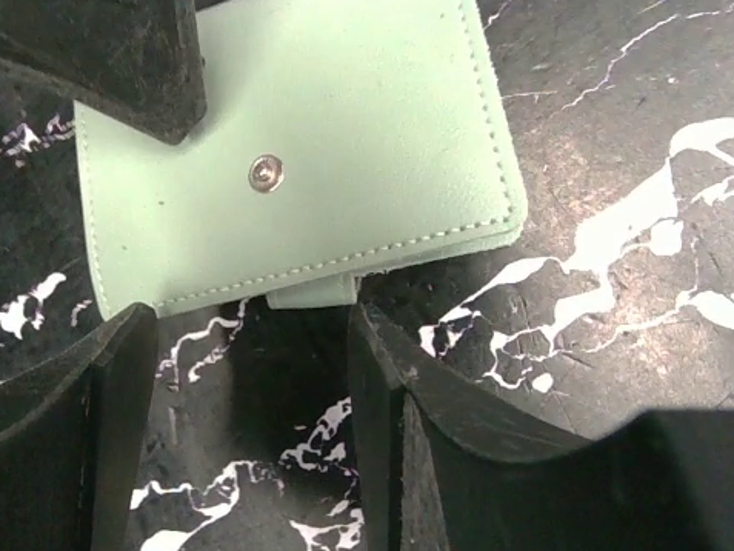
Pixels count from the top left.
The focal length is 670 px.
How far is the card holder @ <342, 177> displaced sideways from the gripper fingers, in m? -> Right 0.021 m
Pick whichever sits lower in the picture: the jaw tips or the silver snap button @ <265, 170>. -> The jaw tips
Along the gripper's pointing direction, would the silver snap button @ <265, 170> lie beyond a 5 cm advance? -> No
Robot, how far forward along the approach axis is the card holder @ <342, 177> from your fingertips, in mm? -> 19 mm
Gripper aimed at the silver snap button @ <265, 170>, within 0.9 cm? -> No
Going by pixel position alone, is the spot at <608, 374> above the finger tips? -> No
